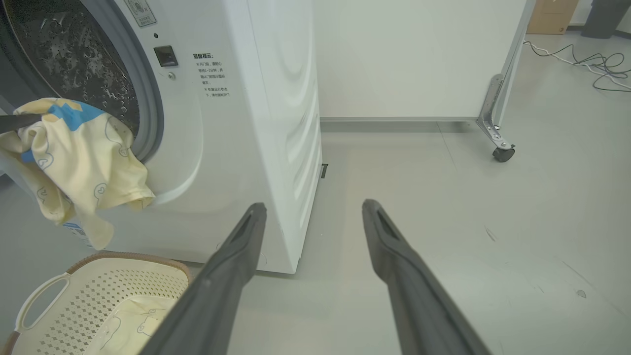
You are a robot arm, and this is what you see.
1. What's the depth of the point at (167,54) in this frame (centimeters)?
Estimated at 26.5 centimeters.
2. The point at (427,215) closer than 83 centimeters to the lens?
Yes.
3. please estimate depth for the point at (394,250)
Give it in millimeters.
I'd estimate 83 millimeters.
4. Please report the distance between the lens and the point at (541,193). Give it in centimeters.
Estimated at 67.0 centimeters.
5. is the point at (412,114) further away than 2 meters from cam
No.
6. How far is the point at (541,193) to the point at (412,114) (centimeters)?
Close to 45.4 centimeters.
